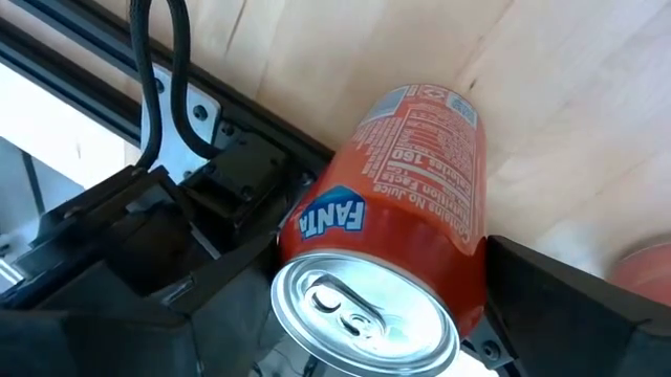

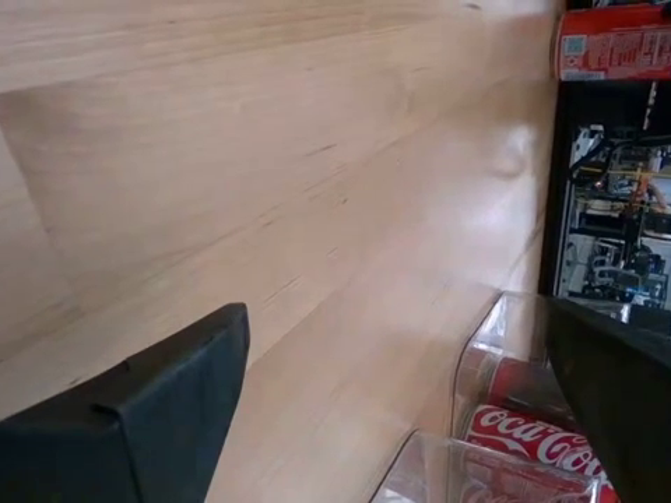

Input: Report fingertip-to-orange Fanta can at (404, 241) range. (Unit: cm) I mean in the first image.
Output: 2.8cm
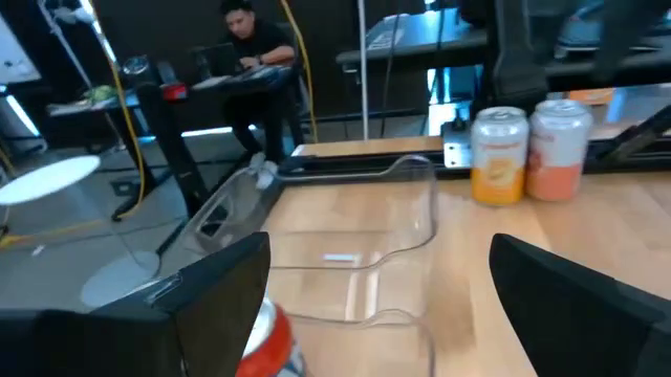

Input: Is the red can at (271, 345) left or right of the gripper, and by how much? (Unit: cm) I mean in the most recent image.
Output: 5.1cm left
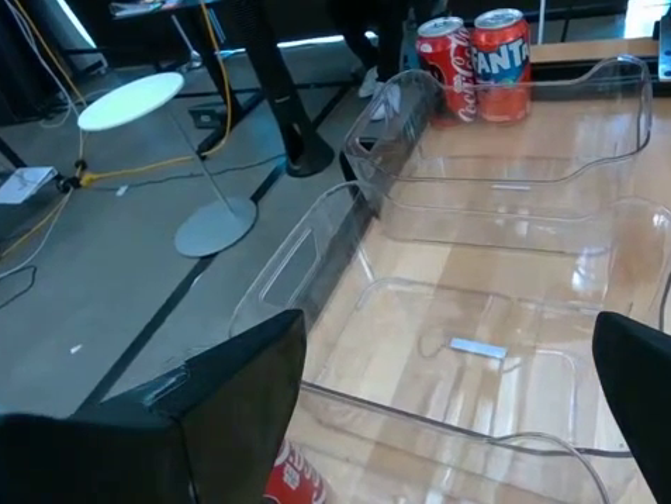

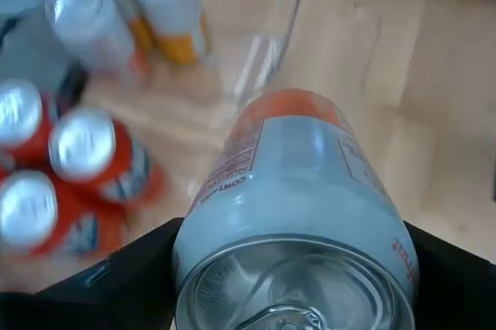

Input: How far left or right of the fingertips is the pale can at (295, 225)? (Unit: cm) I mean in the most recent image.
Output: 0.2cm right
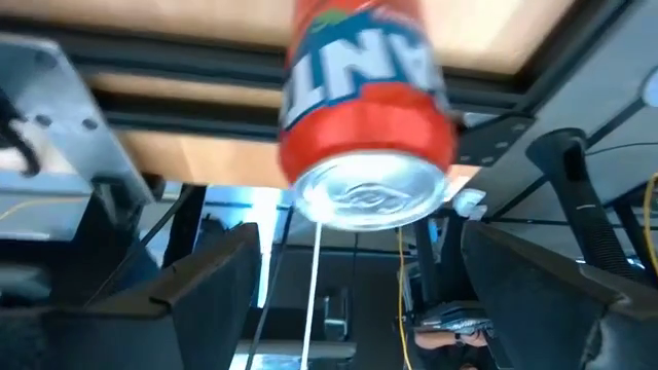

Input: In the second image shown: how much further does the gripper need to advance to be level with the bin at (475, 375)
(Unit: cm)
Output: 22.8cm
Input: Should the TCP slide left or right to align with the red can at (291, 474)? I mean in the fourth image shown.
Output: left
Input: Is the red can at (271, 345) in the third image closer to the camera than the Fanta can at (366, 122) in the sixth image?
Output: no
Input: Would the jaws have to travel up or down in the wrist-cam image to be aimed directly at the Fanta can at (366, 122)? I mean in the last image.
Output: up
